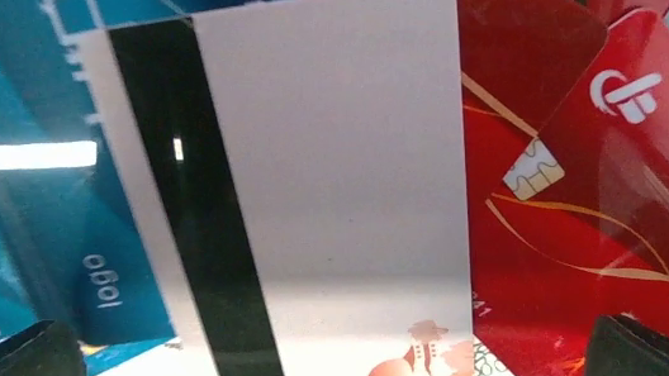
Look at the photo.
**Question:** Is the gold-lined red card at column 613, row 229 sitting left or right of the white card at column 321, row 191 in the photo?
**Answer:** right

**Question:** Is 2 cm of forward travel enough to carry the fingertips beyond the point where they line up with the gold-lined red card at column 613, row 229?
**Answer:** Yes

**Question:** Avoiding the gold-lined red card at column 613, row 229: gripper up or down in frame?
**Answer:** down

